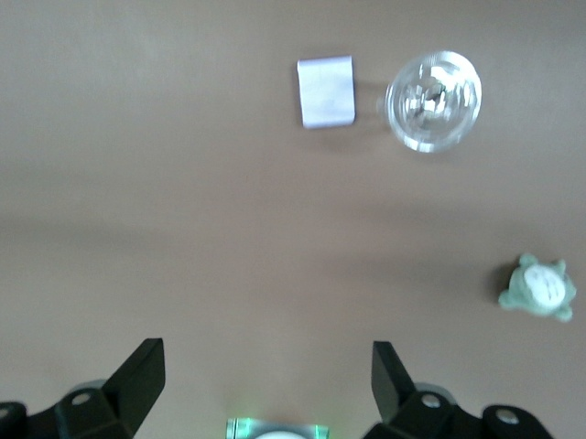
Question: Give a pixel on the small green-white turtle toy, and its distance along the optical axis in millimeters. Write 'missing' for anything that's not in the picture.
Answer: (537, 288), 528 mm

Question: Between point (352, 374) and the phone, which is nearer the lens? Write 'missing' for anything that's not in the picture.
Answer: missing

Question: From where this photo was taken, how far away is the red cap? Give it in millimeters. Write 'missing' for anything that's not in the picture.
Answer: missing

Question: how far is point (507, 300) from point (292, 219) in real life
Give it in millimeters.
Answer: 378

